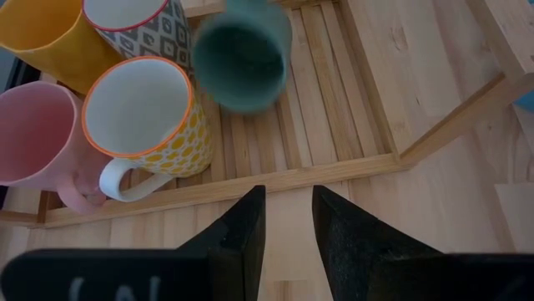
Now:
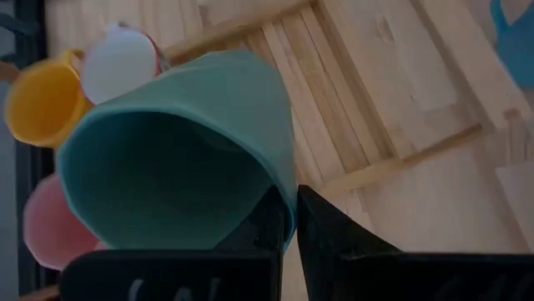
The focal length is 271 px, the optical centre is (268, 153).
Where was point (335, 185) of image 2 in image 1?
[325, 168]
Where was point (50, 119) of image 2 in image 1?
[44, 42]
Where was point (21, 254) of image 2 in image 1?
out of view
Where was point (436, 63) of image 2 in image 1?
[446, 74]
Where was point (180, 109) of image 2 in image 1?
moved
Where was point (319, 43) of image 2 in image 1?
[334, 35]
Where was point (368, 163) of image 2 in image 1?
[363, 155]
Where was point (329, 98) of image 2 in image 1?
[334, 86]
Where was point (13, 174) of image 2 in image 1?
out of view
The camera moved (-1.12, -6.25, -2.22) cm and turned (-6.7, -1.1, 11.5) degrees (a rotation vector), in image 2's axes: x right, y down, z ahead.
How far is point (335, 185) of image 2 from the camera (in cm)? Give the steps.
Match in image 1: (325, 168)
Lens distortion: small
Without the rotation = (325, 168) rotated by (6.7, 1.1, -11.5) degrees = (329, 124)
Parallax in y = 124 - 185 = -61 px
Pixels from centre = 124 - 153 = -29 px
Depth = (focal length * move down - pixels from centre * move ahead) / parallax = (271 * (-6.25) - (-29) * (-2.22)) / (-61) = (-1693.75 - 64.38) / (-61) = -1758.13 / (-61) = 28.8 cm
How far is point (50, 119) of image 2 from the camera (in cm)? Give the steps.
Match in image 1: (44, 42)
Lens distortion: small
Without the rotation = (44, 42) rotated by (6.7, 1.1, -11.5) degrees = (21, 55)
Parallax in y = 55 - 119 = -64 px
Pixels from centre = 55 - 153 = -98 px
Depth = (focal length * move down - pixels from centre * move ahead) / parallax = (271 * (-6.25) - (-98) * (-2.22)) / (-64) = (-1693.75 - 217.56) / (-64) = -1911.31 / (-64) = 29.9 cm
